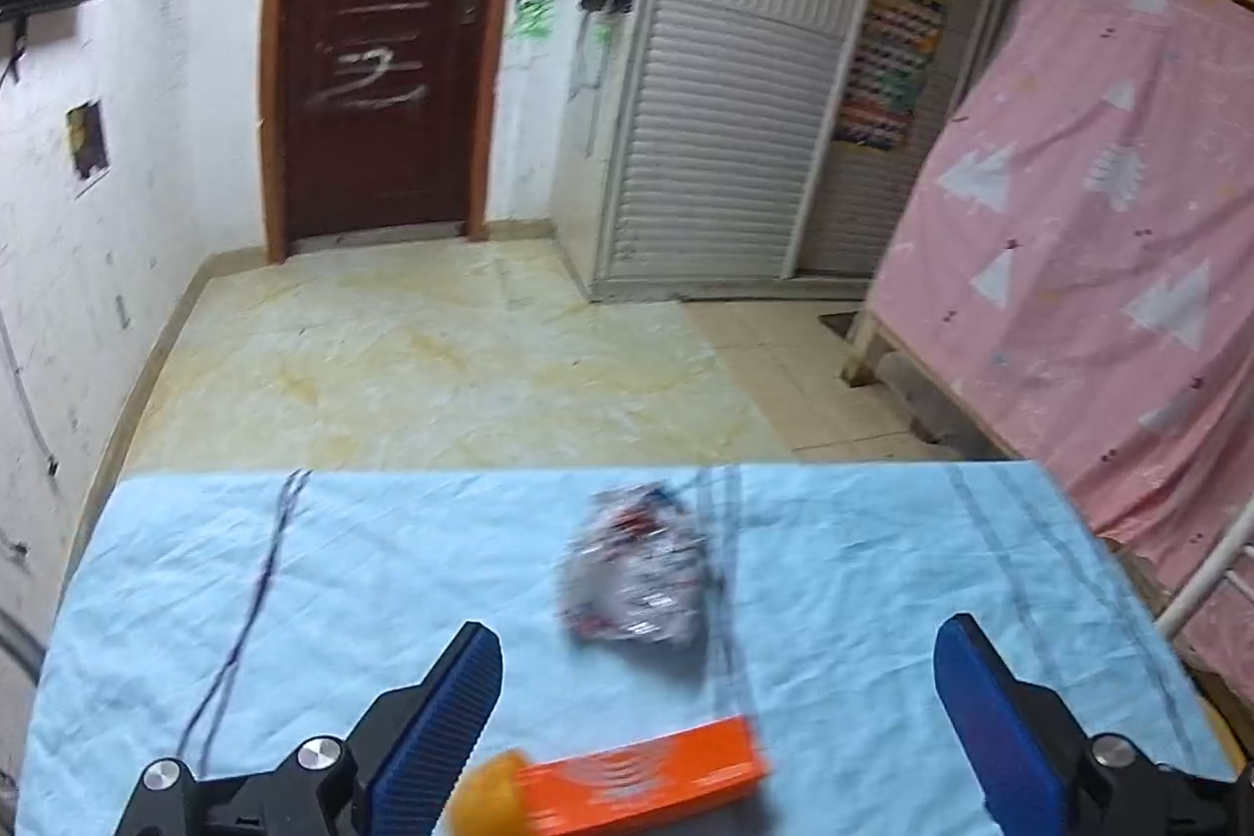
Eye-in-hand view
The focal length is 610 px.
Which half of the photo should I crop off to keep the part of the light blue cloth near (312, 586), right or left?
Right

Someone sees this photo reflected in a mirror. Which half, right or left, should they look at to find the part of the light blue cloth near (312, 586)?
Right

